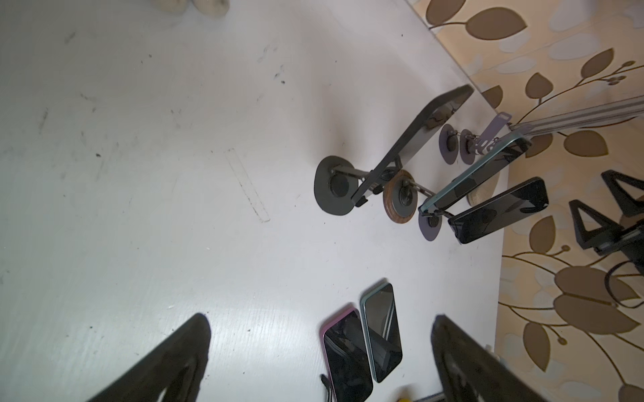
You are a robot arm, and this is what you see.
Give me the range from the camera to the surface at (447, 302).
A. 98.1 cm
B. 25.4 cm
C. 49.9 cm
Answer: C.
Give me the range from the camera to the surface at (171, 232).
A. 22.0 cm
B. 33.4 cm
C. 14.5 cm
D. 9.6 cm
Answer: A.
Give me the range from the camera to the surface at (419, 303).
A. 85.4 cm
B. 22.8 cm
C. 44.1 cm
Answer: C.
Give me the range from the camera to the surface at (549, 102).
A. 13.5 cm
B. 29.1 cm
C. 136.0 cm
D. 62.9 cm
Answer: D.
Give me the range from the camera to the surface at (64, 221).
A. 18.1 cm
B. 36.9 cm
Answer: A.
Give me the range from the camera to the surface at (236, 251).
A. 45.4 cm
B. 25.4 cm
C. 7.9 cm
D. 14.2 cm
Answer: B.
